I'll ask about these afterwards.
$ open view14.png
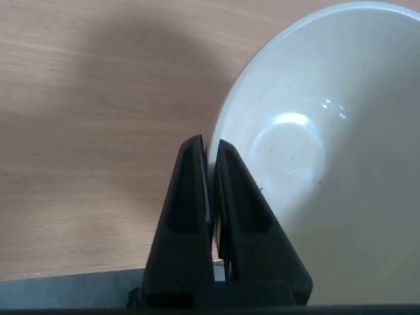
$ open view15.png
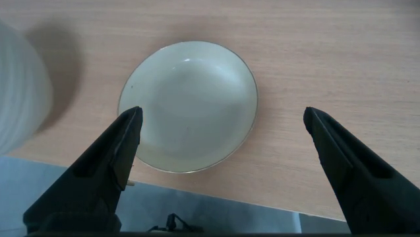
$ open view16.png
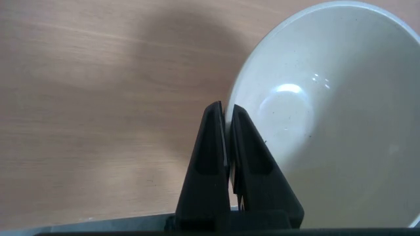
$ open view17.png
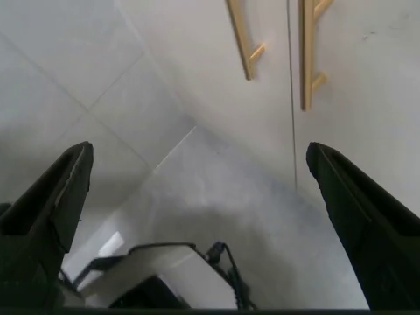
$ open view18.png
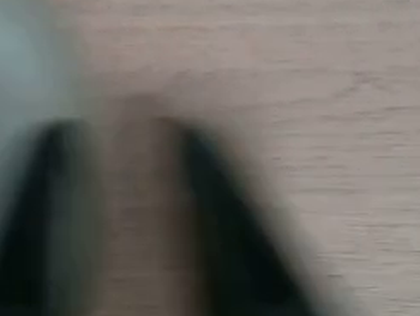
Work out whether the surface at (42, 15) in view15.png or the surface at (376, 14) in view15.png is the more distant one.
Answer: the surface at (42, 15) in view15.png
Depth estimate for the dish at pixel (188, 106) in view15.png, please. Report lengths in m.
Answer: 0.241 meters
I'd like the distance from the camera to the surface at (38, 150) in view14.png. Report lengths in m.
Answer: 0.160 meters
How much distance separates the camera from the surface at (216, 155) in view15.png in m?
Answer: 0.201 meters
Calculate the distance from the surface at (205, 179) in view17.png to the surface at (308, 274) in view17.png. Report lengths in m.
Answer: 0.406 meters
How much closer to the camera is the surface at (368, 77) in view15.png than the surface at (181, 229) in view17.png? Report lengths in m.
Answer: 0.718 meters
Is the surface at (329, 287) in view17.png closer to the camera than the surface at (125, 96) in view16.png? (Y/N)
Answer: N
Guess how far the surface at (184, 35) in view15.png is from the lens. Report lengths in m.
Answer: 0.274 meters
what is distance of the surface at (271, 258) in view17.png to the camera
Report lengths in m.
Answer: 0.811 meters
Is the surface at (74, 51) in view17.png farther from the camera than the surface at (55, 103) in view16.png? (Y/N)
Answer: Y
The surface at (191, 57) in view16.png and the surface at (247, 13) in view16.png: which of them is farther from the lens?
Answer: the surface at (247, 13) in view16.png
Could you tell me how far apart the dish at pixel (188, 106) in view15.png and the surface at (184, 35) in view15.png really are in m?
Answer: 0.098 meters
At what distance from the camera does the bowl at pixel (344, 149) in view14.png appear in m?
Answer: 0.183 meters
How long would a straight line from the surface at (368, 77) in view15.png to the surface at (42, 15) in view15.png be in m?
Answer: 0.465 meters
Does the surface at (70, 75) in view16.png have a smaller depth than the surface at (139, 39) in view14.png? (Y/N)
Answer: Y
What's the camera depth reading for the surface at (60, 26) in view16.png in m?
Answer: 0.169 meters
